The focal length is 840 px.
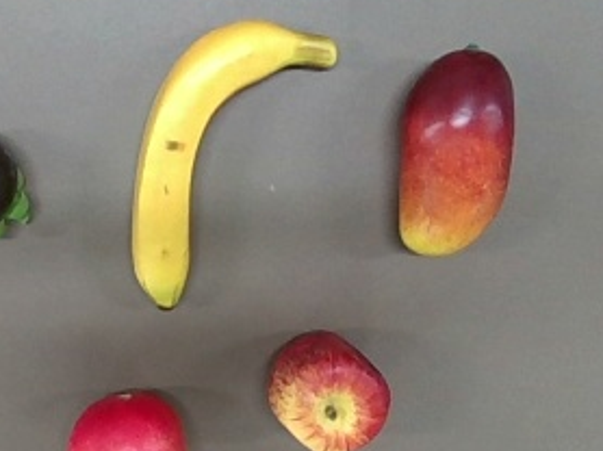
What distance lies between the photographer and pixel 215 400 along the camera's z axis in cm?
55.8

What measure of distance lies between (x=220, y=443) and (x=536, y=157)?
0.274 metres

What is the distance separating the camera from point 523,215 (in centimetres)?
55.5

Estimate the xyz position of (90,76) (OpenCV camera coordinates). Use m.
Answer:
(-0.130, -0.091, 0.502)

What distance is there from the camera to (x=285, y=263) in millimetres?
544

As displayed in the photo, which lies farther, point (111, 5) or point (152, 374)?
point (152, 374)

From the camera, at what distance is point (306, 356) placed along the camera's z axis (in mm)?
511

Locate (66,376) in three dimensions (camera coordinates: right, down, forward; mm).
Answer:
(-156, 100, 542)

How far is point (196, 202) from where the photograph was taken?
1.733 ft

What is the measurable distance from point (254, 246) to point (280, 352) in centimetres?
7.0

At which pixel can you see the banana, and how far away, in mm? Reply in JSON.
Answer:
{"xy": [187, 157], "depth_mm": 489}

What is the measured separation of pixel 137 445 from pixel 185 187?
15.6 centimetres

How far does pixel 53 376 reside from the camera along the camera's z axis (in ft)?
1.775

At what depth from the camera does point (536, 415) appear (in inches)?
23.08

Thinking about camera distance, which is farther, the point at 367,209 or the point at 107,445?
the point at 367,209

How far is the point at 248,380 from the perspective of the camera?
558 mm

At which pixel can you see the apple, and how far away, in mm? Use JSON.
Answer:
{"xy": [328, 391], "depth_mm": 497}

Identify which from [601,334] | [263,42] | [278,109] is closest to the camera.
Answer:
[263,42]

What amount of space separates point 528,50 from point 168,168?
0.229 metres
